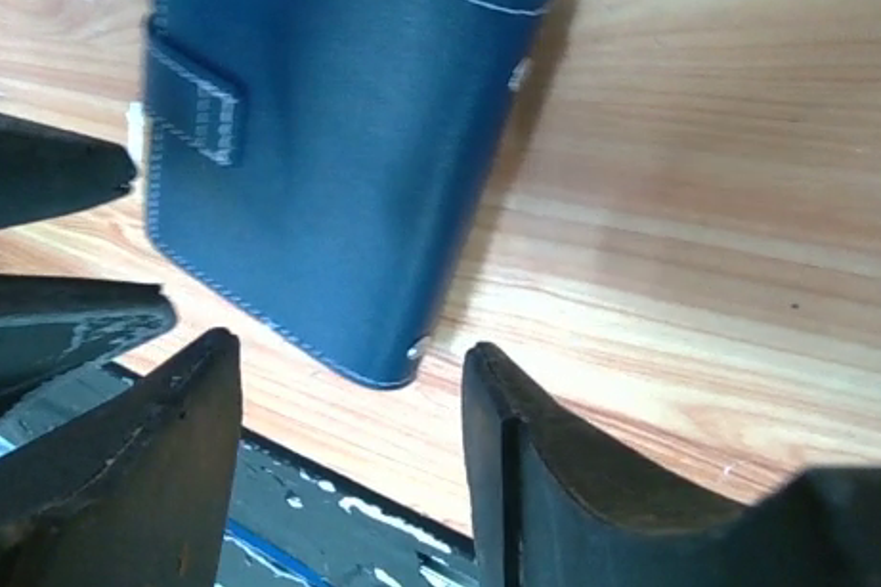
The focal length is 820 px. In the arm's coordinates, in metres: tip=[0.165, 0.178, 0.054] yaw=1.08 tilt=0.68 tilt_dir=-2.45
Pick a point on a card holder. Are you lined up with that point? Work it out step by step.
Card holder: at (341, 23)
Where the gripper would land if lowered vertically: (427, 279)
Gap right in the image ≈ -0.017 m
Gap up in the image ≈ 0.050 m
Image right, in the arm's axes = (cos(yaw), sin(yaw)) = (cos(1.08), sin(1.08)) = (0.471, 0.882)
Image up, in the arm's axes = (-sin(yaw), cos(yaw)) = (-0.882, 0.471)
Move = gap right × image right + gap up × image up = -0.017 × (0.471, 0.882) + 0.050 × (-0.882, 0.471) = (-0.052, 0.009) m
Target = tip + move = (0.165, 0.178) + (-0.052, 0.009) = (0.113, 0.187) m
Distance to move = √((-0.052)² + 0.009²) = 0.053 m
Lined up (within 0.02 m)? 0.053 ≥ 0.02, so no
